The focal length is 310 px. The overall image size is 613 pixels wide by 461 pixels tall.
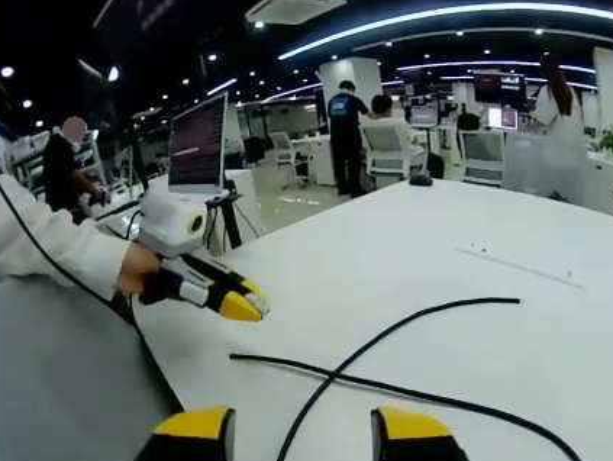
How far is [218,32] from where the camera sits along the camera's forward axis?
536mm

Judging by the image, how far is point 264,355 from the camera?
384 mm

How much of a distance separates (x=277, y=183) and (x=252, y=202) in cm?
277.1

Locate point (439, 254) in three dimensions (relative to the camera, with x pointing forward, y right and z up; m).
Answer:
(0.582, 0.272, -0.042)

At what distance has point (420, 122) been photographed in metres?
3.31

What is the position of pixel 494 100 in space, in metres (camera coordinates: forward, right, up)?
(2.630, 1.992, 1.480)

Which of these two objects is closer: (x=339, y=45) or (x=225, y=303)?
(x=225, y=303)

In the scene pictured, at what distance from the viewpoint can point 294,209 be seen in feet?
12.00

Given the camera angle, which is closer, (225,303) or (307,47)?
(225,303)

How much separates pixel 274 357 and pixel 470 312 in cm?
29.3

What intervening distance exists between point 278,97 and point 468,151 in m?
4.42

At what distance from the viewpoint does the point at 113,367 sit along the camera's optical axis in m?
0.30

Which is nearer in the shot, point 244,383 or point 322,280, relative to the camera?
point 244,383

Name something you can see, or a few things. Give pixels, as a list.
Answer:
- cable (419, 312)

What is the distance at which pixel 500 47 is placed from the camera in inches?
163.79

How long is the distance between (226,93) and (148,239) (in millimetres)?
473

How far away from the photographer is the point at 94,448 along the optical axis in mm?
158

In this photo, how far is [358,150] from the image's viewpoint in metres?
3.69
